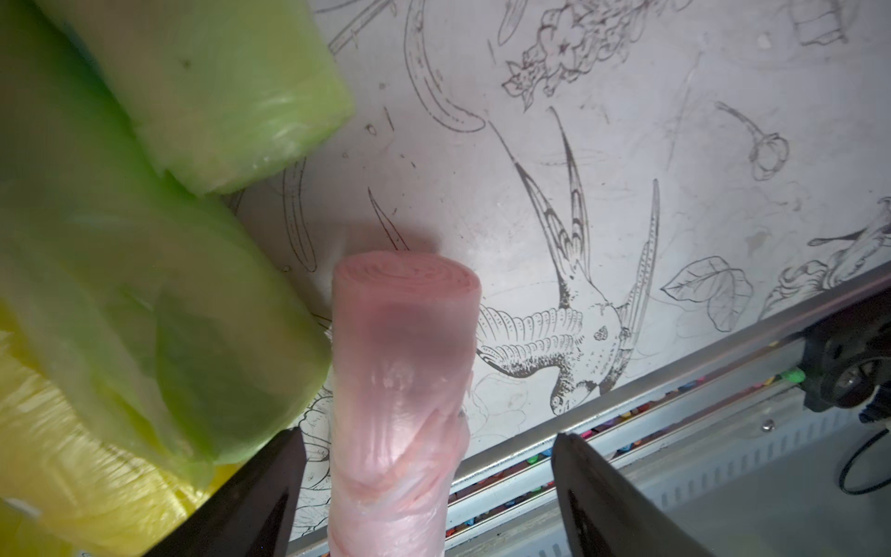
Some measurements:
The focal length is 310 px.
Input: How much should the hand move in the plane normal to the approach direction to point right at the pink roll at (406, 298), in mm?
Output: left by 8 millimetres, up by 39 millimetres
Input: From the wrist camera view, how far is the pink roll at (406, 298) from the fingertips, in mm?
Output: approximately 44 millimetres
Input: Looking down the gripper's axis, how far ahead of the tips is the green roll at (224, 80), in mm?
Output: approximately 15 millimetres
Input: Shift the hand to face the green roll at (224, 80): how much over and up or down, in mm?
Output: left by 45 millimetres, up by 92 millimetres
